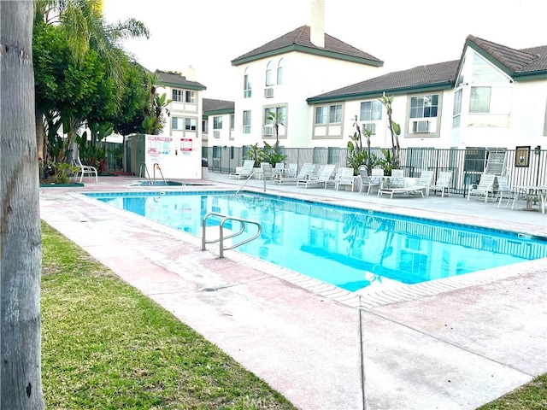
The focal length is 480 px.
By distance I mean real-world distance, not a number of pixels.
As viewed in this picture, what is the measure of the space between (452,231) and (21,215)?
11332mm

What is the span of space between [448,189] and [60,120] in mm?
17848

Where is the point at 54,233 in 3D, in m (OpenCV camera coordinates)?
(-3.90, 0.51, 8.53)

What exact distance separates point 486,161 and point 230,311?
18.1 m

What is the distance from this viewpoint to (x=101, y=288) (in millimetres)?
5254

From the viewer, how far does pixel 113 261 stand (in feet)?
22.0

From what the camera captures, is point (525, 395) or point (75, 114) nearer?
point (525, 395)

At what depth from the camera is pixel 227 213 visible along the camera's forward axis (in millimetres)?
14797

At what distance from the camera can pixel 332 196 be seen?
18.8 meters

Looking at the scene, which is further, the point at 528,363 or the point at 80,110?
the point at 80,110

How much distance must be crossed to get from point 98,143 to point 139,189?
13199 millimetres

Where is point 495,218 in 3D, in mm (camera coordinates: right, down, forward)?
(5955, 356, 12875)

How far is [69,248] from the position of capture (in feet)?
23.9

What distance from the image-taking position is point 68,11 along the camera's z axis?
16.8 meters

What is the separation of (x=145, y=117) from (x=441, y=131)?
53.6 feet

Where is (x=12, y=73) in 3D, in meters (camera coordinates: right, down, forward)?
(-0.98, -0.50, 1.80)

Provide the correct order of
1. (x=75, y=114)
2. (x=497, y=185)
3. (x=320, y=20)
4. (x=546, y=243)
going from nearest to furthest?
(x=546, y=243) < (x=497, y=185) < (x=75, y=114) < (x=320, y=20)

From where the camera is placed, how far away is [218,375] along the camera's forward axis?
10.8ft

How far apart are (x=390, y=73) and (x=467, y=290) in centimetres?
2799

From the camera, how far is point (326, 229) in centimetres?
1262

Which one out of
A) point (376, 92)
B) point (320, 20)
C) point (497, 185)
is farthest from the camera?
point (320, 20)

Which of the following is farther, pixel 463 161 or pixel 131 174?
pixel 131 174

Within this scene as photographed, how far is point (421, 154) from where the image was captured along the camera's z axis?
907 inches
